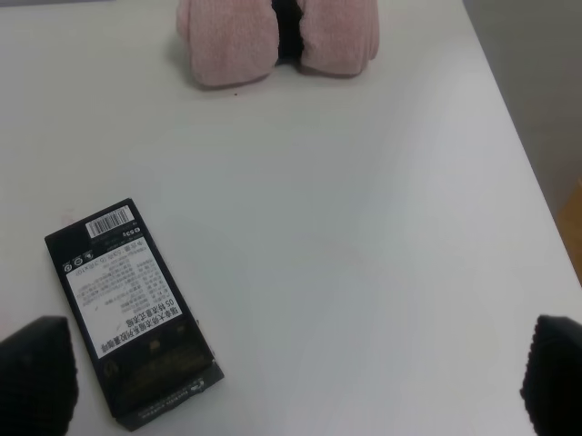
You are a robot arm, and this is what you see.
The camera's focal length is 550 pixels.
<question>Before grasping the pink plush roll, does the gripper need to go left? Reply YES or NO.</question>
<answer>YES</answer>
<question>By how much should the gripper move forward to bring its tips level with the black box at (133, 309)?</question>
<answer>Close to 0.173 metres.</answer>
<question>Left or right of the claw is the black box?</question>
<answer>For the black box, it's left.</answer>
<question>Camera distance of the pink plush roll?</question>
<answer>The camera is 0.474 metres from the pink plush roll.</answer>
